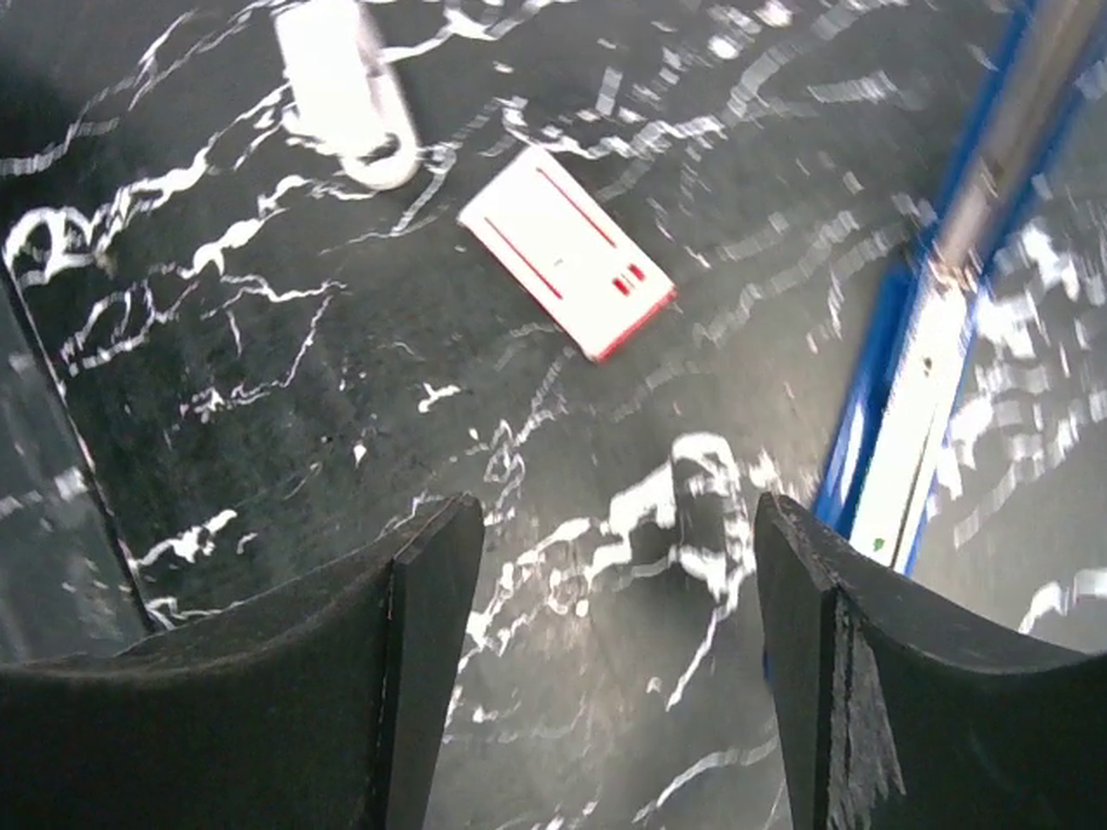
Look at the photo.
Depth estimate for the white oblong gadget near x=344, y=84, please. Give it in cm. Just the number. 24.6
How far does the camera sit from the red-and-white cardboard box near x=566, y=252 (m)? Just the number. 0.254
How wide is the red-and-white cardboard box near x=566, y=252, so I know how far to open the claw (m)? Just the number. 0.038
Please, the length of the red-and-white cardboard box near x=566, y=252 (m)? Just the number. 0.073
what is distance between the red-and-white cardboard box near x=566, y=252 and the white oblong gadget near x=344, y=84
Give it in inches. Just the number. 3.6
